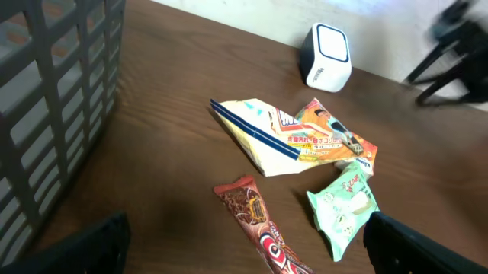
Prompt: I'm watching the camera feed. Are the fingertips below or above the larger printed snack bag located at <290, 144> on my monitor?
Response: Below

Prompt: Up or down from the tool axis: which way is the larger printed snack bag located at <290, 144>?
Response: Down

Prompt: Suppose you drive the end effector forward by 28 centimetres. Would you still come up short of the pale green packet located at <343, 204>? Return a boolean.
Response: False

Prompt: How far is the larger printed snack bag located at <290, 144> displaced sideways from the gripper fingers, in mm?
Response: Right 56 millimetres

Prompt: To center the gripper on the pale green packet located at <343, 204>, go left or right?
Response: Right

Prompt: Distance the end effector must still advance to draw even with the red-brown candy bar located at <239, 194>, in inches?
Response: 5.8 inches

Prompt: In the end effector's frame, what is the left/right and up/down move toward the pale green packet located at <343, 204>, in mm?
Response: Right 119 millimetres; down 131 millimetres

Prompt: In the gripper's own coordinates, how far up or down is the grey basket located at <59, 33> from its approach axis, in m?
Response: Up 0.065 metres

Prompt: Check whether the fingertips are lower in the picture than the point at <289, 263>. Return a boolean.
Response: False

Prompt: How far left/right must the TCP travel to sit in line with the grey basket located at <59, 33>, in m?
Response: Left 0.089 metres

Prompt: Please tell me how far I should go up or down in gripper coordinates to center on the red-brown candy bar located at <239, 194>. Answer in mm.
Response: Down 104 millimetres

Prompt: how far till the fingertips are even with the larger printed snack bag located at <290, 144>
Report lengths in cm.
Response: 19.9 centimetres

